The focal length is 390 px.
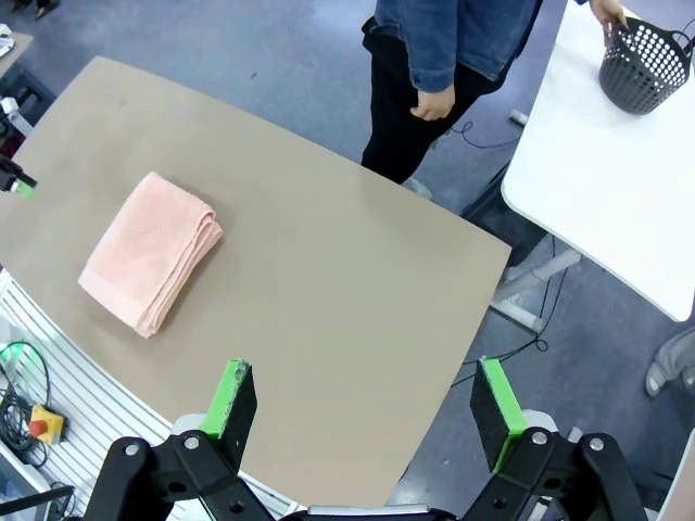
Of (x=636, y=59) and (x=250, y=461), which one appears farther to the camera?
(x=636, y=59)

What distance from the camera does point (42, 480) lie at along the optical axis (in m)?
0.646

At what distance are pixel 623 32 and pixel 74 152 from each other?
55.91 inches

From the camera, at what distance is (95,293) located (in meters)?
0.610

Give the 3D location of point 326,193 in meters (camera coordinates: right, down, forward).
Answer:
(-0.043, -0.142, 0.739)

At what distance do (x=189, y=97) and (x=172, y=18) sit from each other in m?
1.928

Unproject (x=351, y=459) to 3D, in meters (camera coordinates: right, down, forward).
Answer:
(0.004, 0.323, 0.611)

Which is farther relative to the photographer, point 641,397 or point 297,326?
point 641,397

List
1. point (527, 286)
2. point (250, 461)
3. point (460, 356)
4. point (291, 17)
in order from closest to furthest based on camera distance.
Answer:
point (250, 461) → point (460, 356) → point (527, 286) → point (291, 17)

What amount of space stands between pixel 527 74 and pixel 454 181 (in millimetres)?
979

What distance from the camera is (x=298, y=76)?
6.163 feet

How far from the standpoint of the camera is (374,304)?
68.5 centimetres

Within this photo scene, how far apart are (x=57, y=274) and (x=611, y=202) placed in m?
1.252

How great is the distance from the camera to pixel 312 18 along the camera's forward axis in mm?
2018

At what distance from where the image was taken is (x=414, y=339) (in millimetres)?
671

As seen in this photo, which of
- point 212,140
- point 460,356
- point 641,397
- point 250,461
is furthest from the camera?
point 641,397

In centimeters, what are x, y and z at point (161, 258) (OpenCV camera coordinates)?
(-32.9, -1.7, 63.4)

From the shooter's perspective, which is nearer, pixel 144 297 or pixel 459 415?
pixel 144 297

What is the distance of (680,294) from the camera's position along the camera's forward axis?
2.340ft

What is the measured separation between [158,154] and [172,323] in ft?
1.213

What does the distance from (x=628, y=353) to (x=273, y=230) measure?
6.027 feet

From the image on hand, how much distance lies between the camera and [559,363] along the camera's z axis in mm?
1575

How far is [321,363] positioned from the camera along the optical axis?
65.5cm
